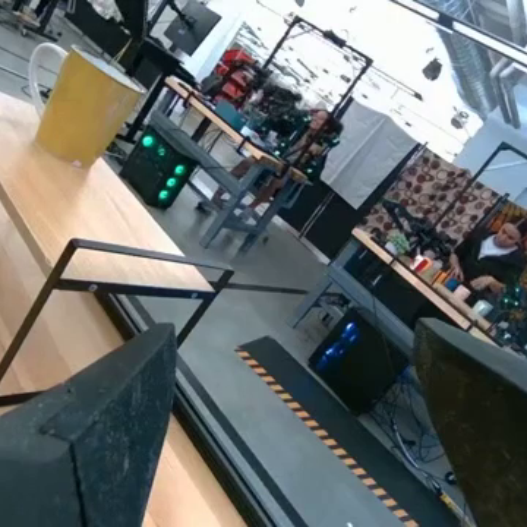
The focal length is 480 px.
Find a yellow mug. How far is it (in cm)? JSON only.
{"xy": [94, 95], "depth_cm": 54.7}
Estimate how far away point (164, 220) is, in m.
3.592
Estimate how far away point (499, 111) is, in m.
4.610
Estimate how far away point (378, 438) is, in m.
2.756
